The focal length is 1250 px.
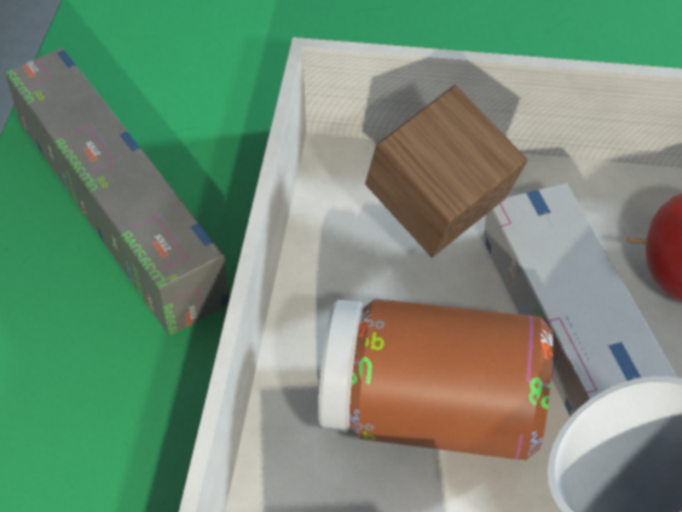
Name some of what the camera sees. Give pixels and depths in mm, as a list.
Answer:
- box (120,191): 686 mm
- jar (437,377): 585 mm
- cube (444,170): 632 mm

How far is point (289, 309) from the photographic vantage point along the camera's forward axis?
688mm

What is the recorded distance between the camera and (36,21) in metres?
1.927

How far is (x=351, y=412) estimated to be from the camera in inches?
23.59

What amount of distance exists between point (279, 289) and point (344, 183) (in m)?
0.086

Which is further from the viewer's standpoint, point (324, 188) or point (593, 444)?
point (324, 188)

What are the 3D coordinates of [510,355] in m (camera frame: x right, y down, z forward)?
(0.079, 0.046, 0.586)

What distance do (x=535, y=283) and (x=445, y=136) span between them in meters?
0.090

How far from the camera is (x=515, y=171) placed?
64.0 centimetres

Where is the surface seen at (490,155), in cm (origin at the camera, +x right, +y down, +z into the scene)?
(7.5, -5.1, 63.7)

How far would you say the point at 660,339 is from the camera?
26.55 inches

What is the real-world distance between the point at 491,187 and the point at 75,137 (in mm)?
244

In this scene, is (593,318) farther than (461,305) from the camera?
No

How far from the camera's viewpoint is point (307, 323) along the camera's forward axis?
0.682m

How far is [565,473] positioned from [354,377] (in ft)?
0.386

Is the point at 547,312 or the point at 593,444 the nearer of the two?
the point at 593,444

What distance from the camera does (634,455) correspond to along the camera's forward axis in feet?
1.783

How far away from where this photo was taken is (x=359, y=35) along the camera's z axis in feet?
2.710
